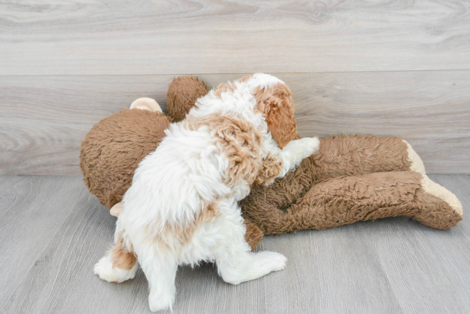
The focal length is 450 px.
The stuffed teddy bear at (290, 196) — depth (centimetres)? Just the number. 69.1
